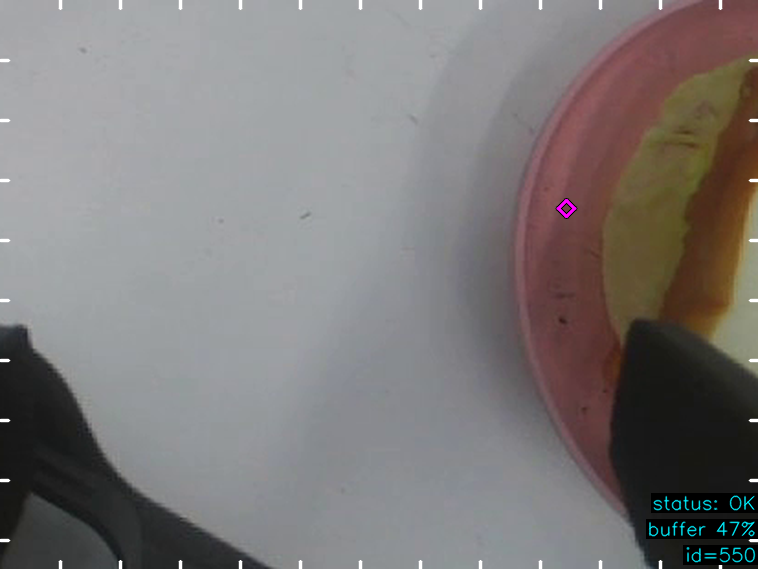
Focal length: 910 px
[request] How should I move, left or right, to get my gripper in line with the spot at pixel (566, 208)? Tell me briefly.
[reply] Right, judging by the image.
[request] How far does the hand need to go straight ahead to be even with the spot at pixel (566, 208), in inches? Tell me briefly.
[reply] About 8.1 inches, forward only.
